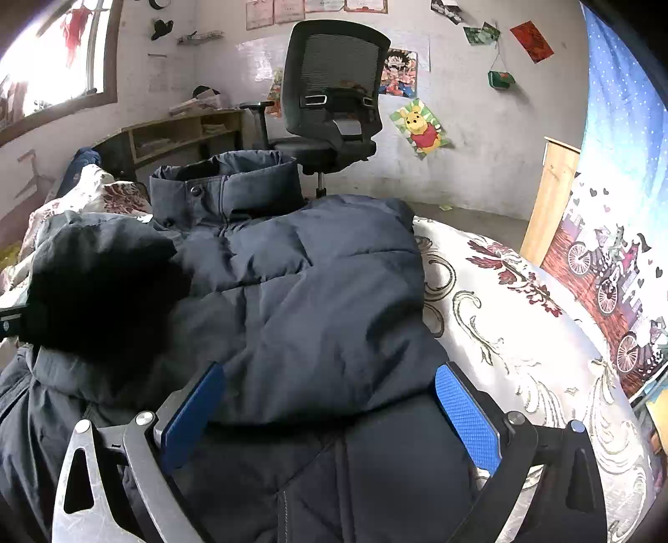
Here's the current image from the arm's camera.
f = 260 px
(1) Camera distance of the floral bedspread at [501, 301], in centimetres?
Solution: Maybe 20.6 centimetres.
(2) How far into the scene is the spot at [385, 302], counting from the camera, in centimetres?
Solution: 16.7 centimetres.
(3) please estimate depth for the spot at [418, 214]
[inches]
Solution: 62.6 inches, roughly.
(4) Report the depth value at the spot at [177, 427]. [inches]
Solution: Its depth is about 2.6 inches.
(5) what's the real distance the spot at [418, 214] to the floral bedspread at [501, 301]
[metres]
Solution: About 1.542 metres, straight-line.
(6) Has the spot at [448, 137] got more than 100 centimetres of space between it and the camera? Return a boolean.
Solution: True
